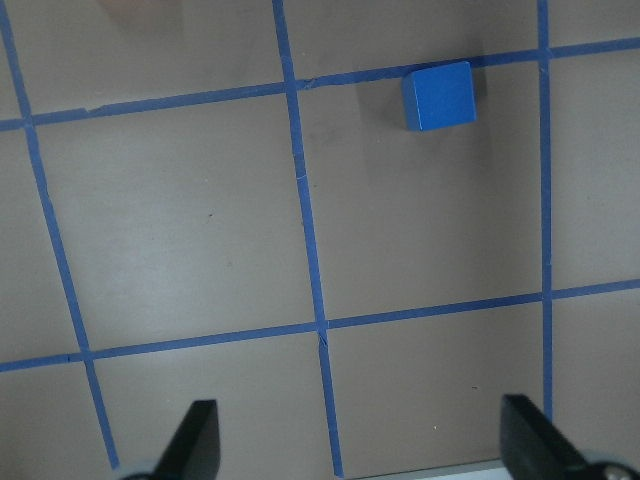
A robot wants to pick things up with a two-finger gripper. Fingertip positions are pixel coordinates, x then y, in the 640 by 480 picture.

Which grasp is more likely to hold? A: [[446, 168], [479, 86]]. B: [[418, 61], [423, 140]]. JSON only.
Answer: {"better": "B", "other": "slips"}

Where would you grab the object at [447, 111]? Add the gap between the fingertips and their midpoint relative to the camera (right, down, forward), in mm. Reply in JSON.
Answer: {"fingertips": [[419, 139], [448, 54]], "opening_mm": 77, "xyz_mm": [97, -125, 417]}

